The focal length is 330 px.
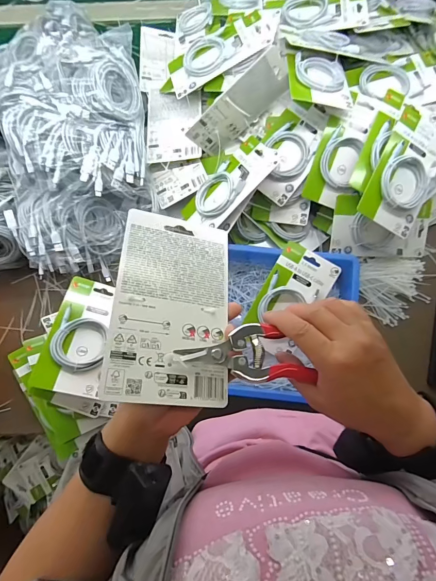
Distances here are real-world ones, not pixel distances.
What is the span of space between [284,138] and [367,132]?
0.135 m

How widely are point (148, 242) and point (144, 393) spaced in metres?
0.137

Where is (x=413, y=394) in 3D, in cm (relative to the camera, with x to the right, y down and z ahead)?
(16.0, 8.5, 25.7)

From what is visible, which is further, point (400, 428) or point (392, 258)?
point (392, 258)

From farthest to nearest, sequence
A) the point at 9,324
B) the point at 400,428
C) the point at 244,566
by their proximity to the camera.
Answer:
the point at 9,324, the point at 400,428, the point at 244,566

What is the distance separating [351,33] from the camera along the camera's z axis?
607 millimetres

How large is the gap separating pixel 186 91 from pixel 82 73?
0.539 feet

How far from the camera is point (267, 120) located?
59.2 cm

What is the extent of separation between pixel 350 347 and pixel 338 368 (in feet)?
0.060

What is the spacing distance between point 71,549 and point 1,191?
0.551m

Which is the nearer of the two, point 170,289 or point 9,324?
point 170,289

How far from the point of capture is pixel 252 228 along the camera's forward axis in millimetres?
617

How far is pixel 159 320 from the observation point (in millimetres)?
280

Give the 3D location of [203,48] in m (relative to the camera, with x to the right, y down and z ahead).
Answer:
(-0.023, -0.419, 0.592)

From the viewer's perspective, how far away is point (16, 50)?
2.125 ft

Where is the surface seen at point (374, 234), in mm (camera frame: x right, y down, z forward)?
(271, -96, 557)

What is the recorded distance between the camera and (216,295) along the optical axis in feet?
1.019

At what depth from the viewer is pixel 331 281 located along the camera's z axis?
0.538 m

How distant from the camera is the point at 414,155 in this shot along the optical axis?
1.658 ft

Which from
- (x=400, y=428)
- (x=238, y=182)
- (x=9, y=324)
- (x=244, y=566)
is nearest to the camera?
(x=244, y=566)

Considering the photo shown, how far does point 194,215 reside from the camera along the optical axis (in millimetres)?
576

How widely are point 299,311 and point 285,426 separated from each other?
194mm

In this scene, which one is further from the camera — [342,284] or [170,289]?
[342,284]
